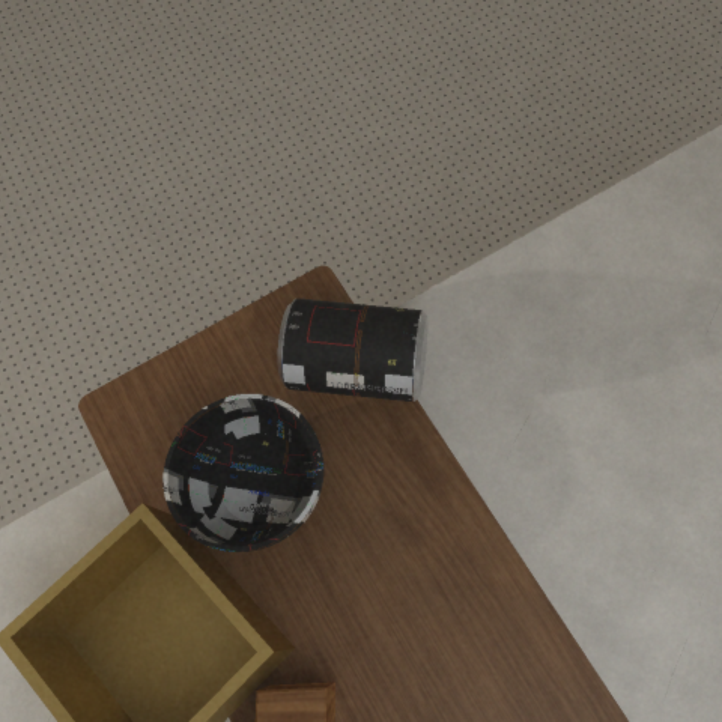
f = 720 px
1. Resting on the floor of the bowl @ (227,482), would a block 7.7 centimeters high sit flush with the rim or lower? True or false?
False.
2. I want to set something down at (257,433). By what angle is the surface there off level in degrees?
Roughly 48°.
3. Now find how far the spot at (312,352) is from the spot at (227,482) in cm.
Roughly 13.1 centimeters.
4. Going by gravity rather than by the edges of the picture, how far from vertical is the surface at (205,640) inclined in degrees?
Roughly 90°.
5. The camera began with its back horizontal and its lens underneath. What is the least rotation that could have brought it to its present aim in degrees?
Roughly 21°.
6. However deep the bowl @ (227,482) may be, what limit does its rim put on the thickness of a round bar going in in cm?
Roughly 11.0 centimeters.
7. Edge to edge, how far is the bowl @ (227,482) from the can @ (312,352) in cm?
Roughly 1.6 centimeters.
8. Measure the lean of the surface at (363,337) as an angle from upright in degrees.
Roughly 86°.
